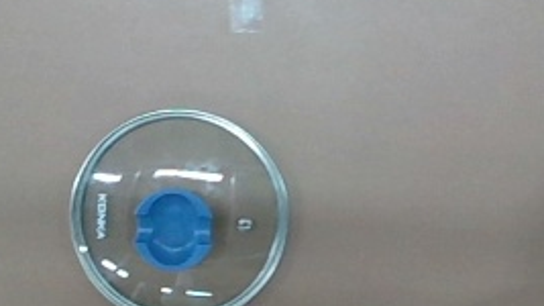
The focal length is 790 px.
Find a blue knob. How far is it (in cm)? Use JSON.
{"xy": [174, 221], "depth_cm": 57.6}
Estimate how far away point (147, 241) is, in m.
0.578
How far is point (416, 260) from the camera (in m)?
0.630
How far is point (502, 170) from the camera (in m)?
0.626
